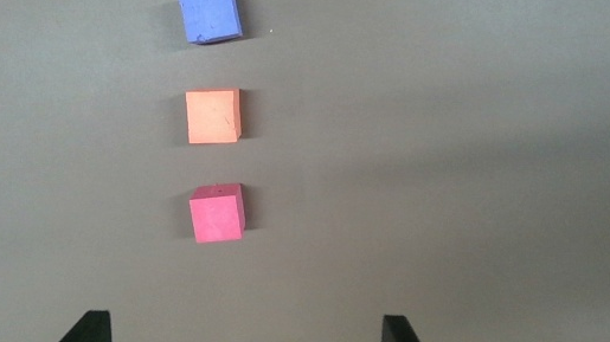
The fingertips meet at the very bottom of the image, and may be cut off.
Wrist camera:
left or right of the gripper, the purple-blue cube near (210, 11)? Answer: Looks like left.
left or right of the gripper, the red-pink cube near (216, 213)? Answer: Looks like left.
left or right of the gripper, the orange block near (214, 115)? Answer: Looks like left.
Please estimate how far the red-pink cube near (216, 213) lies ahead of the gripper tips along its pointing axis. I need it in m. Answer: 0.422 m from the fingertips.
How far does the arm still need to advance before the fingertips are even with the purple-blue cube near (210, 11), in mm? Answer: That'd be 388 mm.
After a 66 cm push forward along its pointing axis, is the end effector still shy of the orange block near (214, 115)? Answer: no
